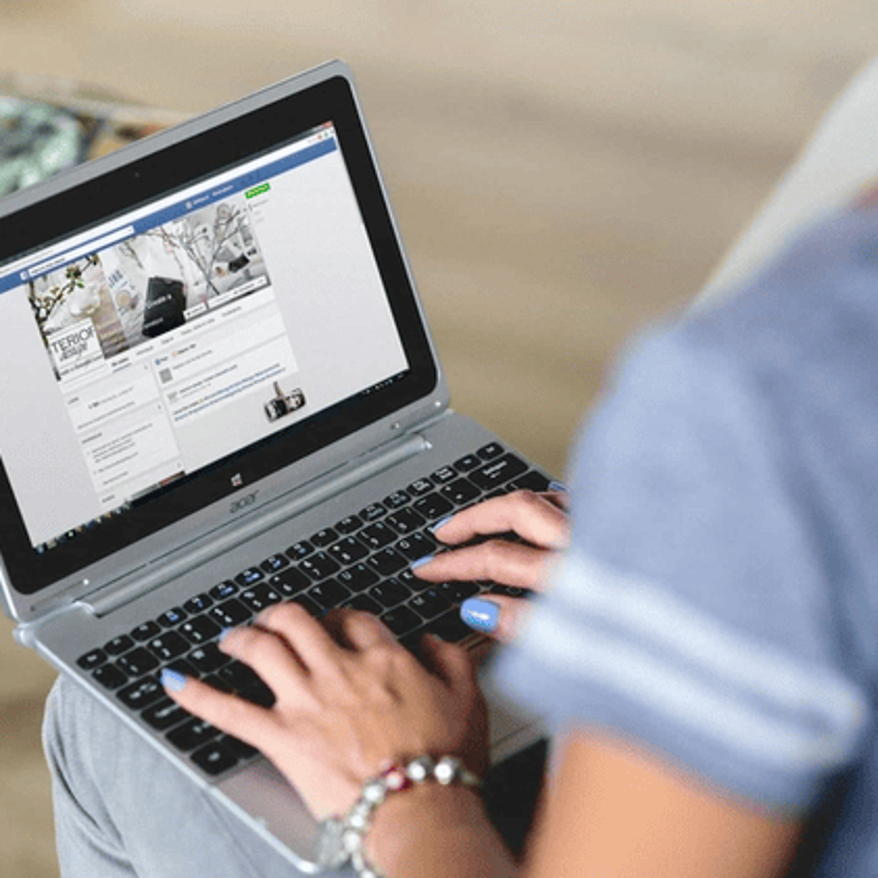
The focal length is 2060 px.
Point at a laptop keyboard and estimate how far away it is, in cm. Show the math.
Position in the image: (320, 589)
Edge pixels: (124, 705), (537, 472)
Size in the image = √((537 - 124)² + (705 - 472)²) = 474 px
True size ≈ 20.5 cm
Distance = focal length · true size / size in the image = 2060 · 20.5 / 474 = 89.1 cm
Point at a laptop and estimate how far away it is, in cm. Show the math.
Position in the image: (203, 413)
Edge pixels: (147, 138), (297, 864)
Size in the image = √((297 - 147)² + (864 - 138)²) = 741 px
True size ≈ 32.3 cm
Distance = focal length · true size / size in the image = 2060 · 32.3 / 741 = 89.8 cm
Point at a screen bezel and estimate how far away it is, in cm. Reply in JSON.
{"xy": [115, 201], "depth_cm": 88.4}
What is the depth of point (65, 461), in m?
0.883
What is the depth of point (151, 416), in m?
0.899
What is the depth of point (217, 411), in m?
0.914
